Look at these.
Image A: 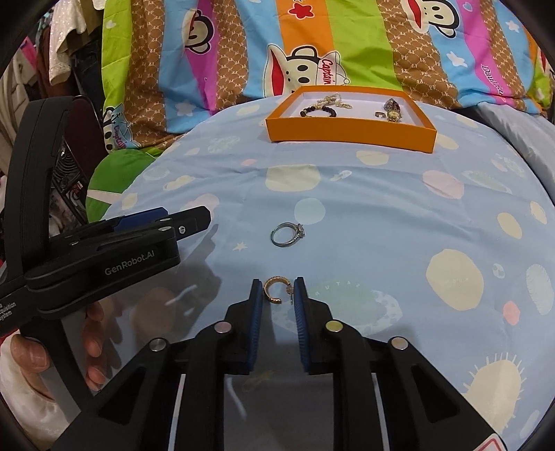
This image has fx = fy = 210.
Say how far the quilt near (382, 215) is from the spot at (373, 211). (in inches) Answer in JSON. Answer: {"value_in": 0.3}
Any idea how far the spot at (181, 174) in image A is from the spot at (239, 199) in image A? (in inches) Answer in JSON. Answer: {"value_in": 4.9}
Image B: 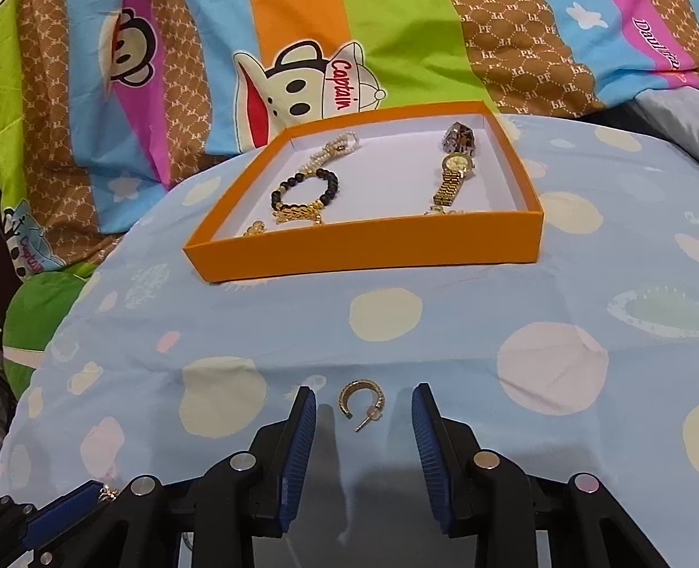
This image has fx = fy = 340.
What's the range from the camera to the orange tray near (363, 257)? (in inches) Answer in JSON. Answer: {"value_in": 7.0}
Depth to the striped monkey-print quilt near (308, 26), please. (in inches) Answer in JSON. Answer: {"value_in": 15.0}
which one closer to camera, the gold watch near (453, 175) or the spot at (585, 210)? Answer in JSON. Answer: {"value": "spot at (585, 210)"}
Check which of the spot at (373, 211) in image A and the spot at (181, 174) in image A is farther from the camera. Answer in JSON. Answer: {"value": "spot at (181, 174) in image A"}
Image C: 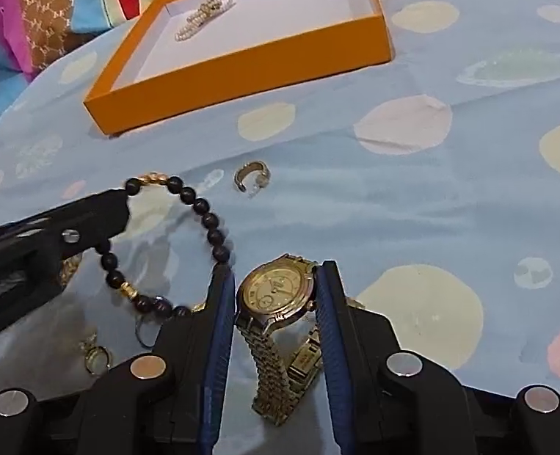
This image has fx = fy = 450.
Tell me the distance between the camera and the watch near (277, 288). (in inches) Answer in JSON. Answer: {"value_in": 4.8}
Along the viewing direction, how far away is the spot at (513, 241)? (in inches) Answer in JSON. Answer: {"value_in": 6.1}
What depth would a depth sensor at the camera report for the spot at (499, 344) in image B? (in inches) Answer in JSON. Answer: {"value_in": 5.1}
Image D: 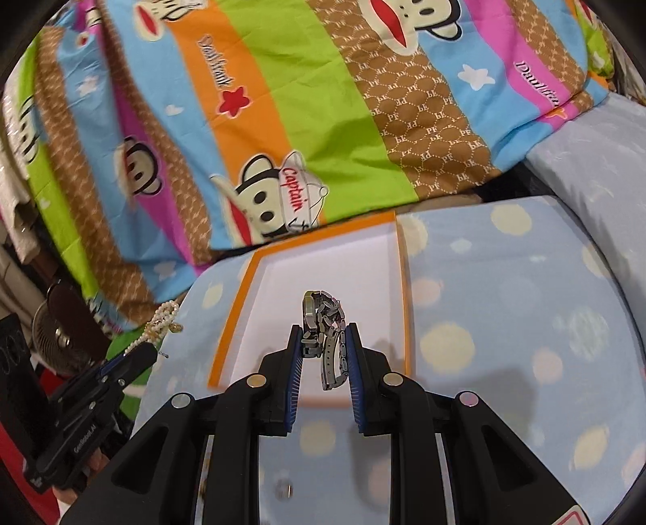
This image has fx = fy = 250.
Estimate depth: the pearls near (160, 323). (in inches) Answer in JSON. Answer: {"value_in": 6.5}
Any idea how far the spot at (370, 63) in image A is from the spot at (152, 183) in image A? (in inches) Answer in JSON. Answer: {"value_in": 21.5}
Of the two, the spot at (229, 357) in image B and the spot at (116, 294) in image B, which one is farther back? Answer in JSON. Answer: {"value": "spot at (116, 294) in image B"}
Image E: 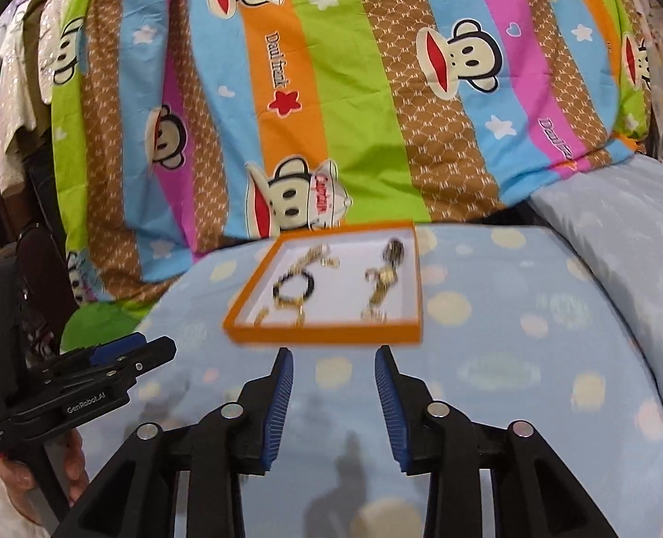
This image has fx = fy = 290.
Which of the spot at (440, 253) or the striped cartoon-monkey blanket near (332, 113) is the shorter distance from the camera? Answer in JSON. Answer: {"value": "spot at (440, 253)"}
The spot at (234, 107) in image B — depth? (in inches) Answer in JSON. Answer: {"value_in": 17.5}
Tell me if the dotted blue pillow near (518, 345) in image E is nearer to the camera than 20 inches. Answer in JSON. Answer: {"value": true}
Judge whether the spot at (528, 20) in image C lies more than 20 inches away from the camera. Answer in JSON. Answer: {"value": false}
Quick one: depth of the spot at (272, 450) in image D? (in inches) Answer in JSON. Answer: {"value_in": 7.3}
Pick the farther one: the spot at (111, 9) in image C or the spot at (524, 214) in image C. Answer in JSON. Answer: {"value": "spot at (111, 9) in image C"}
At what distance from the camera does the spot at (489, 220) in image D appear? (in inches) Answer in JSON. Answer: {"value_in": 9.4}
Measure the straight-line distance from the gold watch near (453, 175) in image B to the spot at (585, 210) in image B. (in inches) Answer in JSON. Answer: {"value_in": 3.7}
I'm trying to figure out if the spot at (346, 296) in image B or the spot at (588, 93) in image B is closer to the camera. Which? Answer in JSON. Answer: {"value": "spot at (346, 296) in image B"}
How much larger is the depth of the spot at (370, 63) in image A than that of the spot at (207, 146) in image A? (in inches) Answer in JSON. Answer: {"value_in": 2.6}
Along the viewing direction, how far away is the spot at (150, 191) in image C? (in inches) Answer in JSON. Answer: {"value_in": 9.8}
